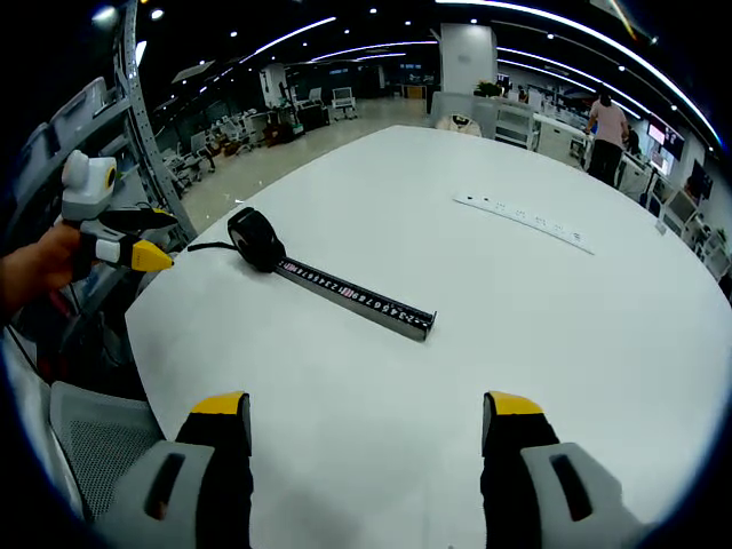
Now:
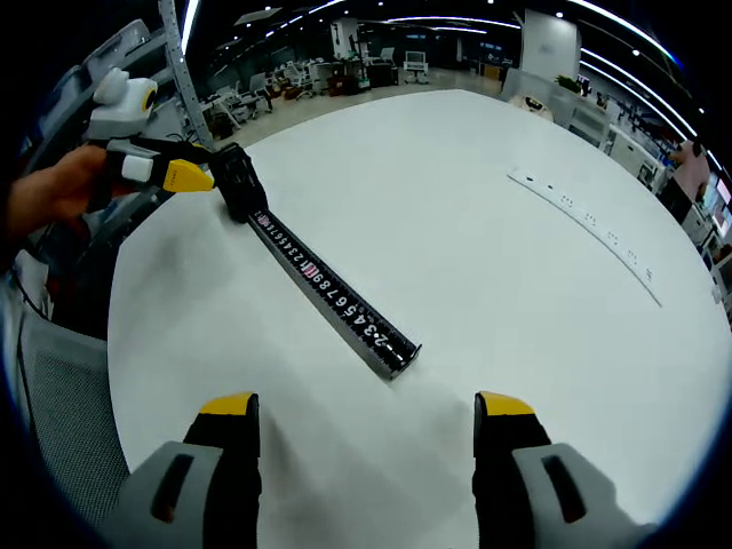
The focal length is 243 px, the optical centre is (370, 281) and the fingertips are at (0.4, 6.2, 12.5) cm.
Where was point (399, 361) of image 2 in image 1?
[424, 325]
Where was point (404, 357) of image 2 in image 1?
[427, 322]
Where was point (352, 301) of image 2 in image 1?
[385, 302]
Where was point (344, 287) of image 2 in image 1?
[376, 296]
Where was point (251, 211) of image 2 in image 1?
[275, 262]
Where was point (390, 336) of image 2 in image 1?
[415, 315]
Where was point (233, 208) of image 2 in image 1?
[258, 263]
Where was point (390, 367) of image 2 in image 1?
[422, 330]
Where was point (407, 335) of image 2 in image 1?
[426, 311]
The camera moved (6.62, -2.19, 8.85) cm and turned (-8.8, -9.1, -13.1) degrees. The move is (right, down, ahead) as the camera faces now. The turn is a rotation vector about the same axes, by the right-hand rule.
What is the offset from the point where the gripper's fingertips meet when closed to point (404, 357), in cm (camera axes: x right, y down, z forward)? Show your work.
In image 1: (427, 322)
Lens distortion: small
With the camera's turn undone = (427, 322) rotated by (8.8, 9.1, 13.1) degrees = (461, 302)
Parallax in x = 461 - 404 = 57 px
Pixels from centre = 461 - 370 = 91 px
Depth = (focal length × move right - pixels from centre × move ahead) / parallax = (243 × 6.62 - 91 × 8.85) / 57 = (1608.66 - 805.35) / 57 = 803.31 / 57 = 14.1 cm
Right of the camera ≈ 2.0 cm
Down from the camera ≈ 4.6 cm
From the fingertips = (right, down, depth) - fingertips = (2.0, 4.6, 14.1) - (0.4, 6.2, 12.5) = (1.6, -1.6, 1.6) cm
Between the fingers? no
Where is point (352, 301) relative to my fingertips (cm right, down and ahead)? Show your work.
In image 1: (385, 302)
Lens distortion: small
With the camera's turn undone = (385, 302) rotated by (8.8, 9.1, 13.1) degrees = (423, 272)
Parallax in x = 423 - 352 = 71 px
Pixels from centre = 423 - 370 = 53 px
Depth = (focal length × move right - pixels from centre × move ahead) / parallax = (243 × 6.62 - 53 × 8.85) / 71 = (1608.66 - 469.05) / 71 = 1139.61 / 71 = 16.1 cm
Right of the camera = (x - centre x) × depth / focal length = (352 - 370) × 16.1 / 243 = -1.2 cm
Down from the camera = (y - centre y) × depth / focal length = (301 - 281) × 16.1 / 243 = 1.3 cm
From the fingertips = (right, down, depth) - fingertips = (-1.2, 1.3, 16.1) - (0.4, 6.2, 12.5) = (-1.6, -4.9, 3.6) cm
Between the fingers? no
